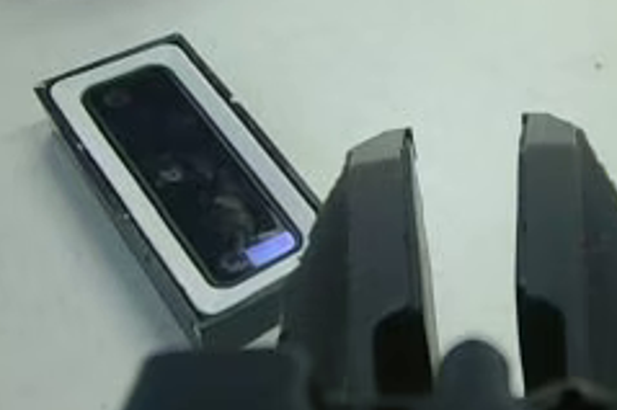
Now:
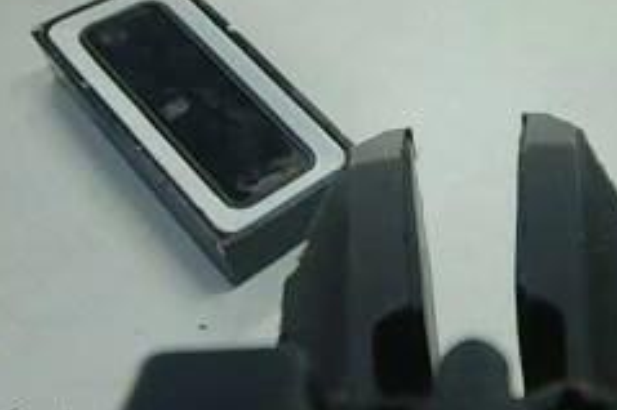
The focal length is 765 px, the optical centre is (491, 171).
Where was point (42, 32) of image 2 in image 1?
[44, 89]
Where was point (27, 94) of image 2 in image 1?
[22, 146]
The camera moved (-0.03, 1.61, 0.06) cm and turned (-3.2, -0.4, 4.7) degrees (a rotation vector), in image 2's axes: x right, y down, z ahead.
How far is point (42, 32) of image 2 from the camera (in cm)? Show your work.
In image 1: (44, 89)
Lens distortion: small
Corrected for the turn = (44, 89) rotated by (3.2, 0.4, -4.7) degrees = (41, 83)
Shift in y = 83 - 32 = 51 px
Pixels from centre = 83 - 171 = -88 px
Depth = (focal length × move down - pixels from centre × move ahead) / shift = (765 × 1.61 - (-88) × 0.06) / 51 = (1231.65 - (-5.28)) / 51 = 1236.93 / 51 = 24.3 cm
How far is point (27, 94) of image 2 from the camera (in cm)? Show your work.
In image 1: (22, 146)
Lens distortion: small
Corrected for the turn = (22, 146) rotated by (3.2, 0.4, -4.7) degrees = (26, 142)
Shift in y = 142 - 94 = 48 px
Pixels from centre = 142 - 171 = -29 px
Depth = (focal length × move down - pixels from centre × move ahead) / shift = (765 × 1.61 - (-29) × 0.06) / 48 = (1231.65 - (-1.74)) / 48 = 1233.39 / 48 = 25.7 cm
